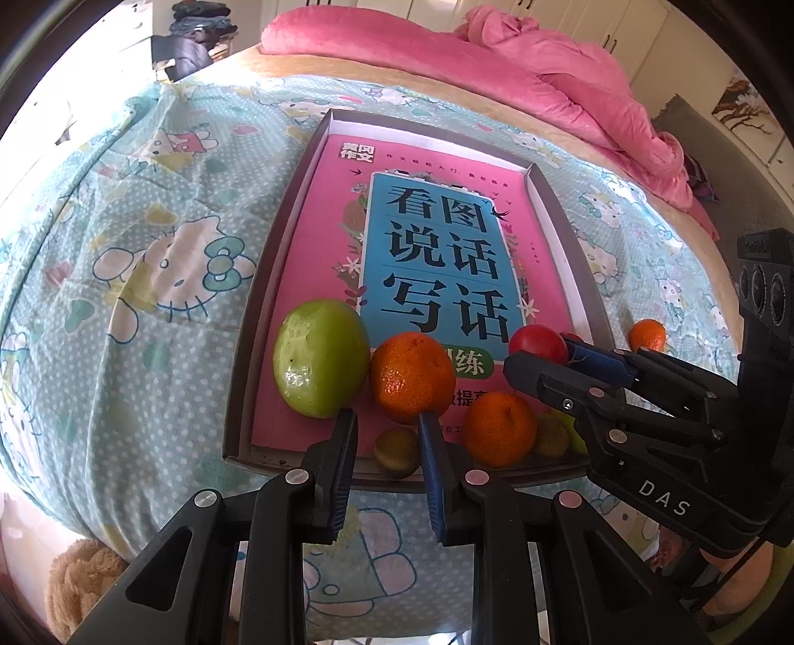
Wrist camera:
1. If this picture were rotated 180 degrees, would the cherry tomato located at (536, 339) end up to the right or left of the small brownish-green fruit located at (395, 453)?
Left.
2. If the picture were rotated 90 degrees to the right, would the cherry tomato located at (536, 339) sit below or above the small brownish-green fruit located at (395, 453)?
Below.
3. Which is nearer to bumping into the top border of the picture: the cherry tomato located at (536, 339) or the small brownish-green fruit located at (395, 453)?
The cherry tomato.
